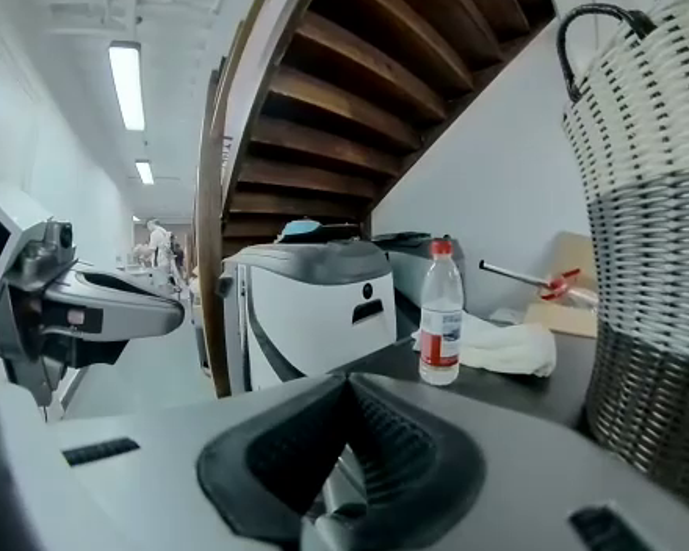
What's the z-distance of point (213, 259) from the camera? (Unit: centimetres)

About 141.4 centimetres

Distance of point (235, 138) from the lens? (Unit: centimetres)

About 107.2 centimetres

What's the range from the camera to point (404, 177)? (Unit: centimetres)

About 176.1 centimetres

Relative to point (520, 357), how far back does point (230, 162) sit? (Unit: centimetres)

About 83.3 centimetres

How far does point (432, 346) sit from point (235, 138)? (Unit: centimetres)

About 132.0 centimetres

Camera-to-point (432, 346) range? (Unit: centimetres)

About 34.3 centimetres

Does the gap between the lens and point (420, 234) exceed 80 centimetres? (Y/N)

Y

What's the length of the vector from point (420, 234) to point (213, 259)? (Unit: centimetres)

About 132.4 centimetres

